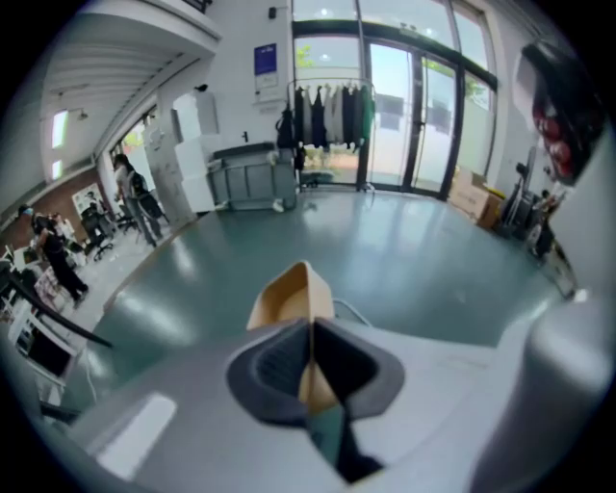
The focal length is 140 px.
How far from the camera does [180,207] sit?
1.805 m

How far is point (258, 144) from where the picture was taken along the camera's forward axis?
1312mm

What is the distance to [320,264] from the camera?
2.888 ft

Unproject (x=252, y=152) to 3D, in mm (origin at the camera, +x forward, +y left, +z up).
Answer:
(1351, 621, 1036)

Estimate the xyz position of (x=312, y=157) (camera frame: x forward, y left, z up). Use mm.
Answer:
(1969, -38, 1357)

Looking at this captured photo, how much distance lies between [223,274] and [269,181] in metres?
1.130

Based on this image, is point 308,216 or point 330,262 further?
point 308,216

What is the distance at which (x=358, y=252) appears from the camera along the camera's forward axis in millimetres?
957

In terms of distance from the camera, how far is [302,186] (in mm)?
2058

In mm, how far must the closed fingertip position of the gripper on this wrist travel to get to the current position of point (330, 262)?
791

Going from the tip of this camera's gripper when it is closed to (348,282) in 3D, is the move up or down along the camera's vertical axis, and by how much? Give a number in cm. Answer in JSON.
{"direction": "down", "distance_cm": 13.7}

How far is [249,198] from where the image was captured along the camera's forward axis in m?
1.610

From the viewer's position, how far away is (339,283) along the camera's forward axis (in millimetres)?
754

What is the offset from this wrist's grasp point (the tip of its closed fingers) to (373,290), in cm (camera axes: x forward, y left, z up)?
(59.6, -32.7, -17.0)

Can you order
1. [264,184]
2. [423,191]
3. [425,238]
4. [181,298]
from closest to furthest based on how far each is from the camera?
[181,298] → [425,238] → [264,184] → [423,191]

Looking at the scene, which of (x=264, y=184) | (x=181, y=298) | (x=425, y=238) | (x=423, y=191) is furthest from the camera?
(x=423, y=191)

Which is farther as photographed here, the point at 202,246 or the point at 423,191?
the point at 423,191

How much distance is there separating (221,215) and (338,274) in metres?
1.573

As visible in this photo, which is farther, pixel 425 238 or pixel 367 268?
pixel 425 238

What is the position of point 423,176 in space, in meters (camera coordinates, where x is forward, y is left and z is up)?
(1.856, -1.834, 1.152)

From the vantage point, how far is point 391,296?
667 millimetres

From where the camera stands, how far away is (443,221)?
4.348ft

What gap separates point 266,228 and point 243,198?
0.687 m

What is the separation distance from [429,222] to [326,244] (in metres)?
1.227

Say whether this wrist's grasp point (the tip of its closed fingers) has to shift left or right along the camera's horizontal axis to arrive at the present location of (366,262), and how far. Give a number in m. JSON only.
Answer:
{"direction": "right", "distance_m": 0.348}

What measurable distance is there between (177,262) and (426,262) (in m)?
1.862

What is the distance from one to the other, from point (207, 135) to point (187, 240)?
53.57 inches
